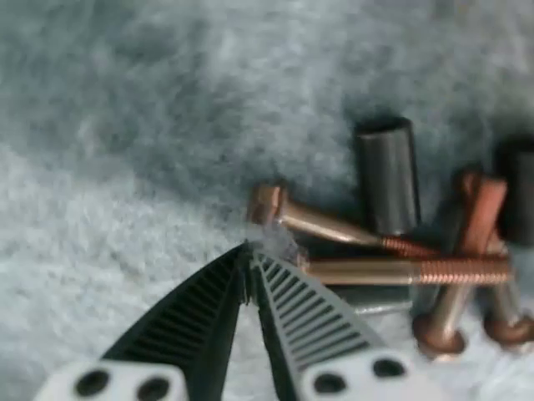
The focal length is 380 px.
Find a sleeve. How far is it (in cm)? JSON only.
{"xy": [385, 173], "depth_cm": 11.8}
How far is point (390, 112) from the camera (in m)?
0.116
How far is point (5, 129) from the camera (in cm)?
11.9
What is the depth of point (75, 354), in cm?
15.5
